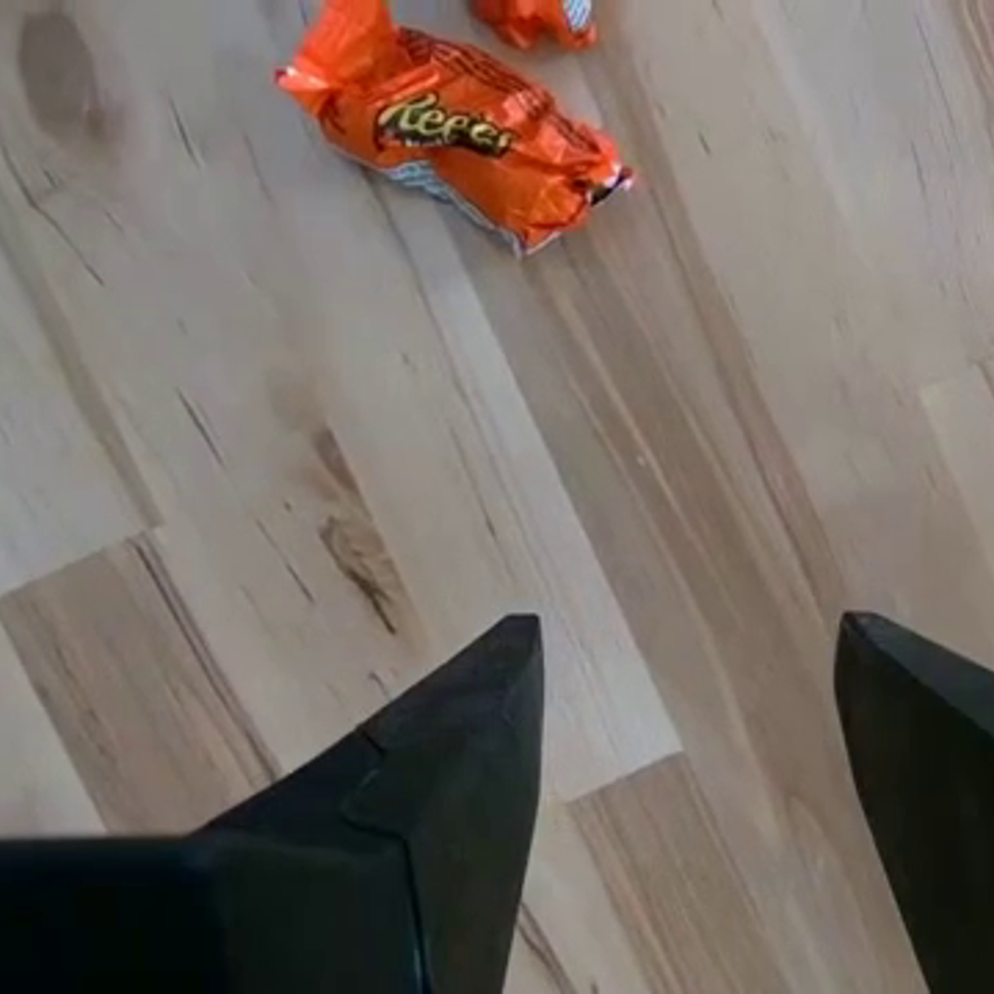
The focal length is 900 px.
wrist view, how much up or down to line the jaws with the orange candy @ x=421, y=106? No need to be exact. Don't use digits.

three inches up

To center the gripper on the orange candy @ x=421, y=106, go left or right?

left

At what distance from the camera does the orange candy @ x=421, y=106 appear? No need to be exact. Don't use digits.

seven inches

